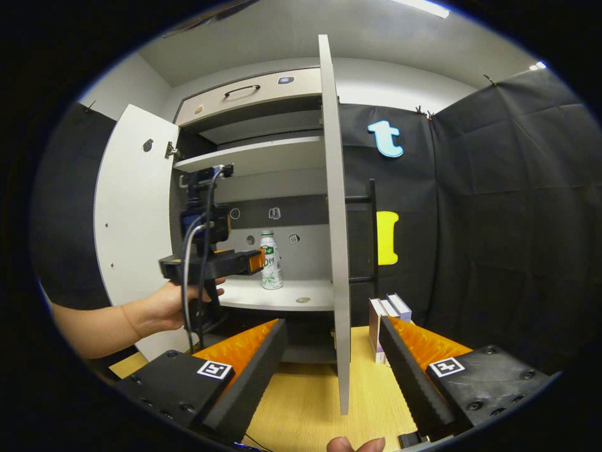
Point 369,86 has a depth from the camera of 38.6 in.
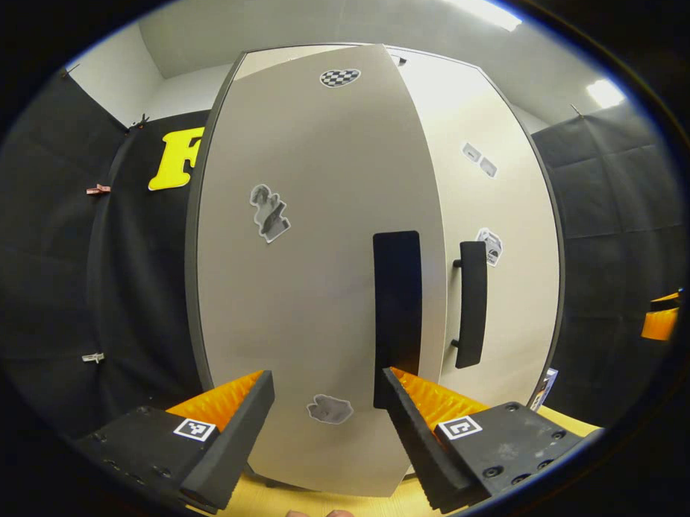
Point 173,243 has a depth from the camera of 26.3 in.
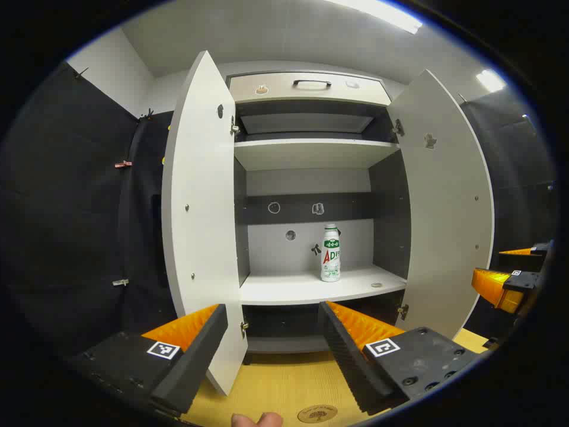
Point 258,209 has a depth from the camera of 28.2 in.
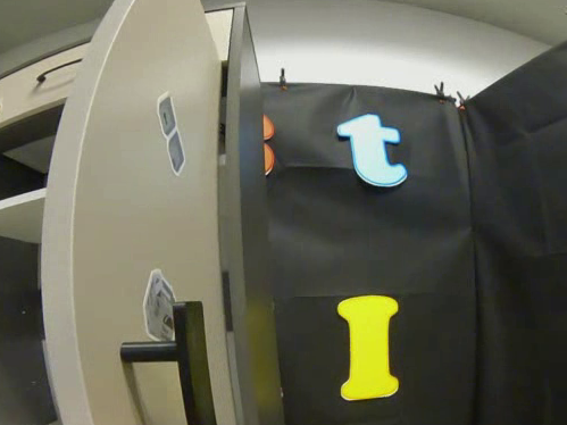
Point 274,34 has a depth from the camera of 48.3 in.
